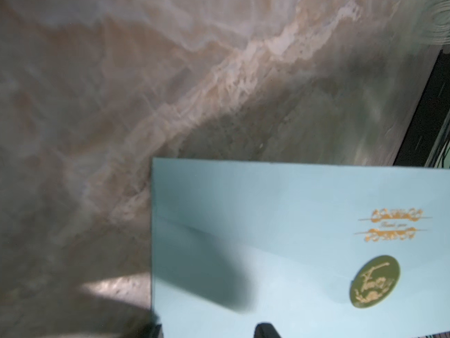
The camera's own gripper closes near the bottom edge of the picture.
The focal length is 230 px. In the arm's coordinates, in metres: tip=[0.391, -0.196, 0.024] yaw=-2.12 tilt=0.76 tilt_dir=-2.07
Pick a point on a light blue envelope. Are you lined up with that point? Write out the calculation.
Light blue envelope: at (268, 235)
Where the gripper would land, going straight down: (191, 315)
Gap right in the image ≈ 0.034 m
Gap up in the image ≈ 0.031 m
Image right, in the arm's axes = (cos(yaw), sin(yaw)) = (cos(-2.12), sin(-2.12)) = (-0.522, -0.853)
Image up, in the arm's axes = (-sin(yaw), cos(yaw)) = (0.853, -0.522)
Move = gap right · image right + gap up · image up = 0.034 · (-0.522, -0.853) + 0.031 · (0.853, -0.522) = (0.009, -0.045) m
New position = tip + move = (0.391, -0.196) + (0.009, -0.045) = (0.400, -0.241) m
Length of the move = √(0.009² + (-0.045)²) = 0.046 m
Lined up (within 0.02 m)? 0.046 ≥ 0.02, so no
